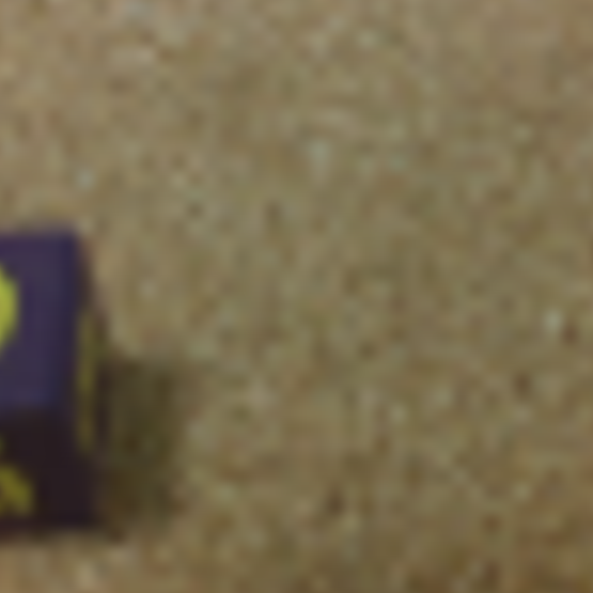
relative depth pixel x=351, y=257 wrt pixel x=319, y=569 - 3.9 cm
camera-to-pixel x=491, y=195 distance - 30.0 cm
depth at pixel x=444, y=304 - 28.5 cm
